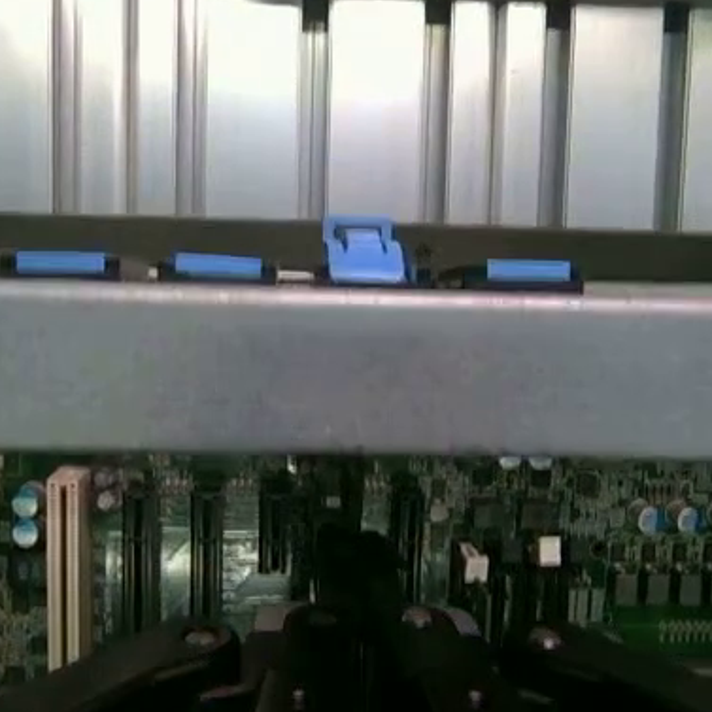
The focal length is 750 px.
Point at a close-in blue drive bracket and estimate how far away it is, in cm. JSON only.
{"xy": [365, 254], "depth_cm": 10.7}
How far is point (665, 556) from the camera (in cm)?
23.7
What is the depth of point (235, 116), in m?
0.239
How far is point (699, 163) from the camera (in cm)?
24.9
